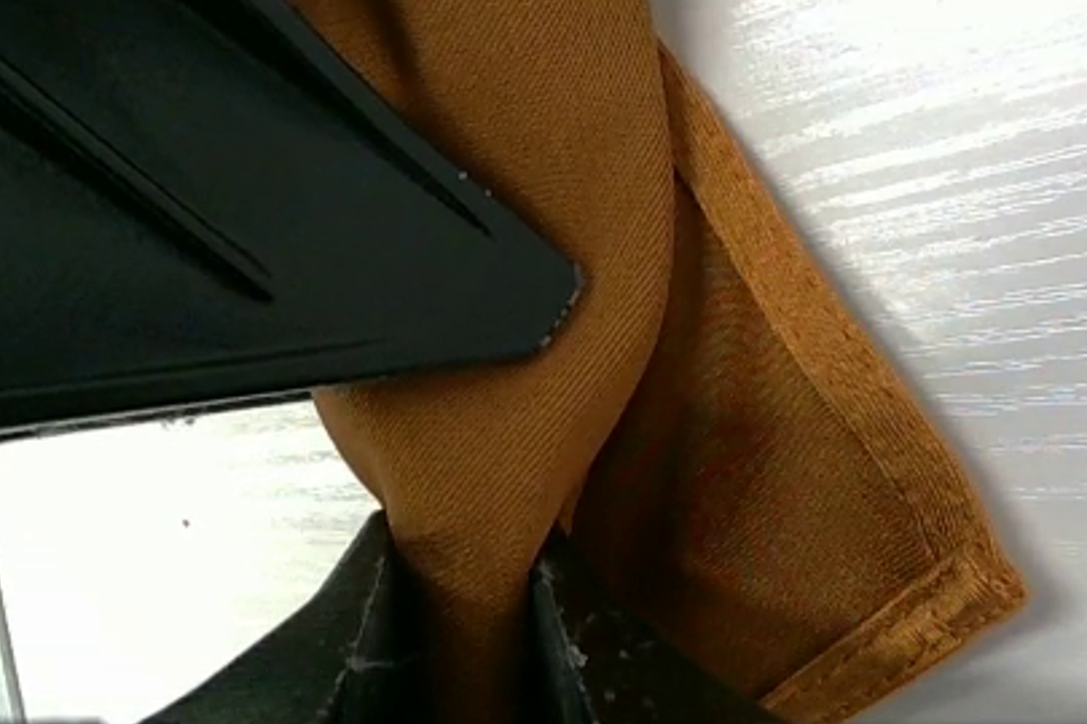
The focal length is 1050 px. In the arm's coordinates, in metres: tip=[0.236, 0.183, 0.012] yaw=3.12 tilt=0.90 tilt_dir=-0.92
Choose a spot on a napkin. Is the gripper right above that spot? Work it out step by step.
Napkin: pixel (487, 49)
Where the gripper would land: (506, 528)
Error right in the image ≈ 0.012 m
Error up in the image ≈ 0.066 m
Image right, in the arm's axes = (cos(yaw), sin(yaw)) = (cos(3.12), sin(3.12)) = (-1.000, 0.022)
Image up, in the arm's axes = (-sin(yaw), cos(yaw)) = (-0.022, -1.000)
Move = error right × image right + error up × image up = 0.012 × (-1.000, 0.022) + 0.066 × (-0.022, -1.000) = (-0.013, -0.066) m
New position = tip + move = (0.236, 0.183) + (-0.013, -0.066) = (0.223, 0.117) m
Distance to move = √((-0.013)² + (-0.066)²) = 0.067 m
Lined up (within 0.02 m)? 0.067 ≥ 0.02, so no
